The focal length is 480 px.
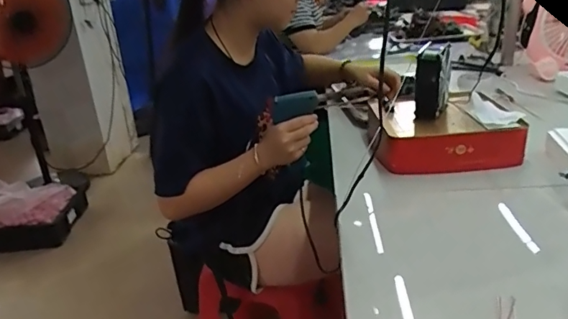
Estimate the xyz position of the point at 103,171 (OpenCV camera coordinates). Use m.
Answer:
(-1.030, 0.068, 2.742)

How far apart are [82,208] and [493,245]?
2.21 m

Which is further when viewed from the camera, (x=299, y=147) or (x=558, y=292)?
(x=299, y=147)

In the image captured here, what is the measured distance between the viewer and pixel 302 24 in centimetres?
161.2

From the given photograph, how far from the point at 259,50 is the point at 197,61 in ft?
0.56

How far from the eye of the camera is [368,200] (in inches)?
25.03

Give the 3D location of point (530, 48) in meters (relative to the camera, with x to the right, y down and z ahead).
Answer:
(0.599, -0.270, 1.167)

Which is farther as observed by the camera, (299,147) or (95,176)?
(95,176)

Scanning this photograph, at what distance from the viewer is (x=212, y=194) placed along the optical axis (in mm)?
907

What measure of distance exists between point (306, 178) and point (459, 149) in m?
0.44

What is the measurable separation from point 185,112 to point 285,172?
0.30m

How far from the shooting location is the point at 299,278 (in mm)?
1030

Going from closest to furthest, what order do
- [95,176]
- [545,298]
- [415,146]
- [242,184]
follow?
[545,298], [415,146], [242,184], [95,176]

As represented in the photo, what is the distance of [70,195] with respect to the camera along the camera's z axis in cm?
234.6

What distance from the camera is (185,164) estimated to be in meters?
0.92

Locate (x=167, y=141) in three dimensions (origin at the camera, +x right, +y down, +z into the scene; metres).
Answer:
(-0.219, -0.033, 0.906)

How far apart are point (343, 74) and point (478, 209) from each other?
547 millimetres

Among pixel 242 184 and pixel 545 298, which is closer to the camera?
pixel 545 298

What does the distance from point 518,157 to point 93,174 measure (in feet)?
7.96

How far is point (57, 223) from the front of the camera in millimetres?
2228

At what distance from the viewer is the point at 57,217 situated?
7.284 ft

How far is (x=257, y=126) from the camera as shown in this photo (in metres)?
0.94

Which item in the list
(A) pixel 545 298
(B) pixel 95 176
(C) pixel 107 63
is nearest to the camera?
(A) pixel 545 298
